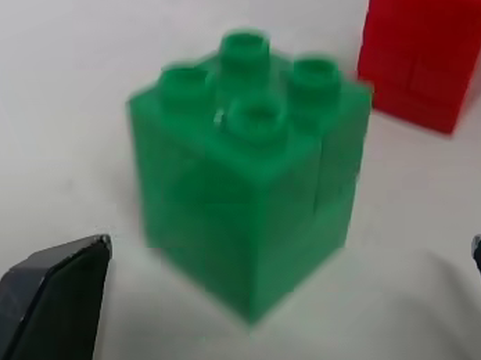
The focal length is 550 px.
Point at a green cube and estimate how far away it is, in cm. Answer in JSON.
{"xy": [251, 176], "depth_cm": 8.5}
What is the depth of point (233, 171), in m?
0.087
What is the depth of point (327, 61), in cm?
9.7
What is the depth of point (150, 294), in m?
0.113
